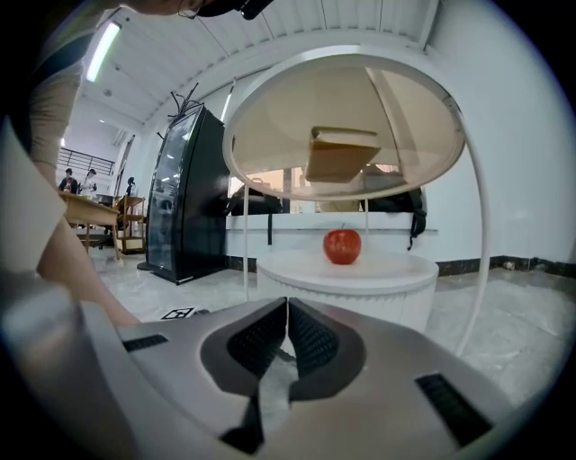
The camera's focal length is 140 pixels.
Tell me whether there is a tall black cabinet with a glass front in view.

Yes, there is.

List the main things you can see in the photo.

Gripper jaws, apple, white round two-tier stand, book-like object, black glass-fronted cabinet, backpack, wooden table, people, ceiling light

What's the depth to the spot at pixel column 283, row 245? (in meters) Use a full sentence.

The distance from the camera to the spot at pixel column 283, row 245 is 0.852 meters.

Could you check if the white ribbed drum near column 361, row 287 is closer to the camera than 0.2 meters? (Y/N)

Y

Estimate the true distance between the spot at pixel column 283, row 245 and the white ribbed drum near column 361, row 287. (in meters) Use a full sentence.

As the crow flies, the spot at pixel column 283, row 245 to the white ribbed drum near column 361, row 287 is 0.727 meters.

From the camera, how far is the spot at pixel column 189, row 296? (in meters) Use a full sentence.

The camera's distance to the spot at pixel column 189, row 296 comes out to 0.470 meters.

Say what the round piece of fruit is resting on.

The apple is on the lower white round surface of the stand.

